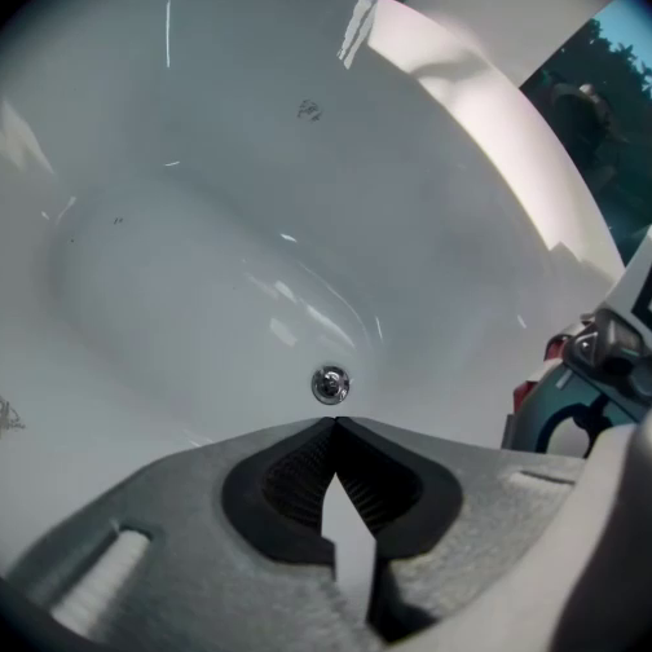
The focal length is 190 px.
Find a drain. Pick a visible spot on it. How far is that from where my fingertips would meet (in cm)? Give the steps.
Where the fingertips would meet: pixel (349, 416), depth: about 11.0 cm
Drain: pixel (330, 380), depth: about 32.9 cm
Ahead = object depth - fingertip depth = 32.9 - 11.0 = 21.9 cm
Right of the fingertips: about -1.7 cm
Down from the fingertips: about 4.0 cm
Total distance = sqrt(ahead^2 + right^2 + down^2) = sqrt(21.9^2 + (-1.7)^2 + 4.0^2) = 22.3 cm
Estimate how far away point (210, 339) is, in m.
0.278
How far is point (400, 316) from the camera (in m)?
0.336
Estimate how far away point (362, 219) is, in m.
0.288
